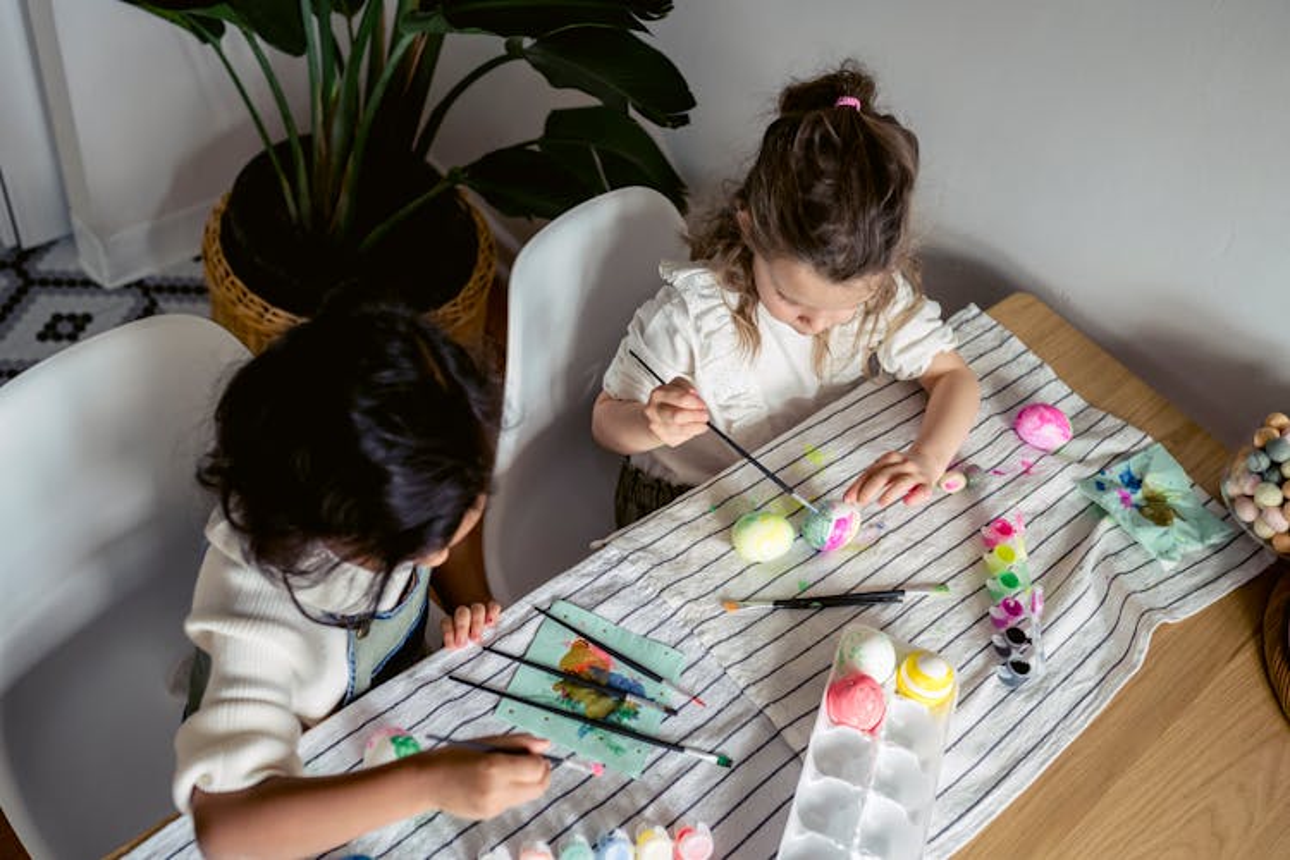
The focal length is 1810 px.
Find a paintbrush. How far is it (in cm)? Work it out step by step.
Pixel: (604, 726)
Opposite edges: (449, 675), (731, 764)
Apparent span = √((731 - 449)² + (764 - 675)²) = 296 px
Real span ≈ 20.3 cm
Depth = focal length × real span / apparent span = 1810 × 20.3 / 296 = 124.1 cm
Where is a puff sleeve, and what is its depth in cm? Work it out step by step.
Pixel: (912, 334)
Opposite edges: (905, 379), (912, 288)
Apparent span = √((912 - 905)² + (379 - 288)²) = 91 px
Real span ≈ 7.4 cm
Depth = focal length × real span / apparent span = 1810 × 7.4 / 91 = 147.2 cm
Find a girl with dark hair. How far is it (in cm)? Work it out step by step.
Pixel: (339, 580)
Opposite edges: (298, 853), (375, 307)
Apparent span = √((375 - 298)² + (853 - 307)²) = 551 px
Real span ≈ 35.1 cm
Depth = focal length × real span / apparent span = 1810 × 35.1 / 551 = 115.3 cm
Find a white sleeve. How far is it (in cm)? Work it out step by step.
Pixel: (241, 683)
Opposite edges: (231, 790), (248, 566)
Apparent span = √((248 - 231)² + (790 - 566)²) = 225 px
Real span ≈ 14.7 cm
Depth = focal length × real span / apparent span = 1810 × 14.7 / 225 = 118.3 cm
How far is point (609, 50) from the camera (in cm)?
159.7
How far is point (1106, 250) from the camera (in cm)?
152.9
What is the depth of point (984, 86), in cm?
152.9
